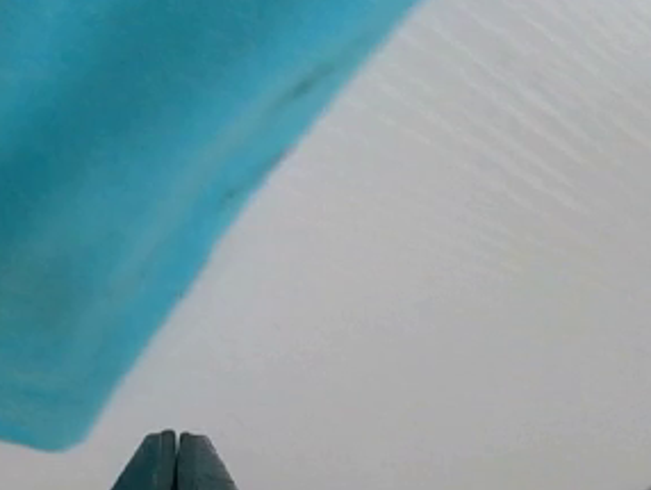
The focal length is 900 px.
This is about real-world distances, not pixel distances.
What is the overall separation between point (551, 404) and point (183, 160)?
5.51 inches

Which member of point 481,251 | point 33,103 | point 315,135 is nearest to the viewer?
point 33,103

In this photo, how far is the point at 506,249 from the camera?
0.209 meters

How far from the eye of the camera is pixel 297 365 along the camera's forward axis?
0.724ft

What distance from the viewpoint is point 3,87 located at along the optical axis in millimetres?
145

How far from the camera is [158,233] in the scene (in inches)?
6.87

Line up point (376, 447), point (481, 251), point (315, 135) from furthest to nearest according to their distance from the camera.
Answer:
point (376, 447), point (481, 251), point (315, 135)

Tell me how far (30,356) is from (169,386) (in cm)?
4.0

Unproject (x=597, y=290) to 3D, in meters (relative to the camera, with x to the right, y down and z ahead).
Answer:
(0.063, 0.011, 0.226)

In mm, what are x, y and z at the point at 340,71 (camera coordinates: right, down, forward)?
(2, -30, 163)

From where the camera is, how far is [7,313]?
0.575 feet

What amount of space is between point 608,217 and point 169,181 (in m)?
0.100

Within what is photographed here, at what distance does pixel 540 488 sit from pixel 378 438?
0.225 feet

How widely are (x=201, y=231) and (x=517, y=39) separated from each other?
0.067 metres

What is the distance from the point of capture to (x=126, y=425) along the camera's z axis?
0.222 m

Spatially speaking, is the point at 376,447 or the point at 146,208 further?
the point at 376,447

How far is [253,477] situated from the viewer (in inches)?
9.83

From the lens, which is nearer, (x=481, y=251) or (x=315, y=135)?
(x=315, y=135)

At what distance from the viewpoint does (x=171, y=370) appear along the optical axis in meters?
0.211

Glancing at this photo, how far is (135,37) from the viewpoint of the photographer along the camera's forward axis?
0.147 m

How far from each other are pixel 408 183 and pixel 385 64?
2.9cm

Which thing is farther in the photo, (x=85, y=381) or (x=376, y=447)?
(x=376, y=447)

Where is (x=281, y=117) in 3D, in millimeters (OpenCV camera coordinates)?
(-9, -23, 166)
